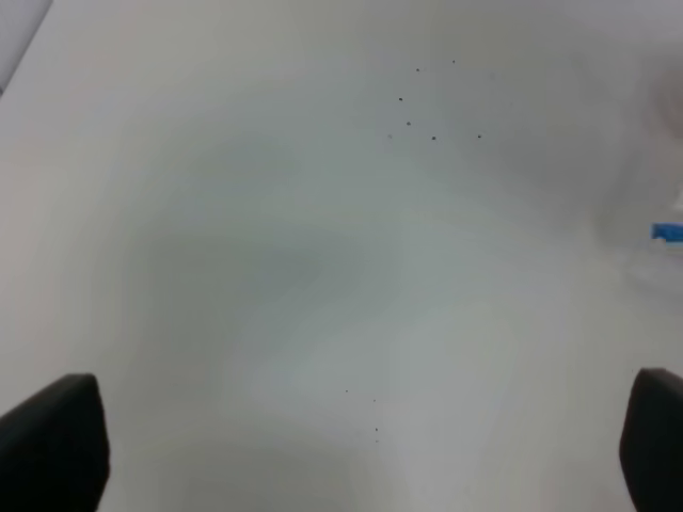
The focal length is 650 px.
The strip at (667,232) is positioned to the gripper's right.
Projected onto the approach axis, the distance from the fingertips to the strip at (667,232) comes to 315 millimeters.
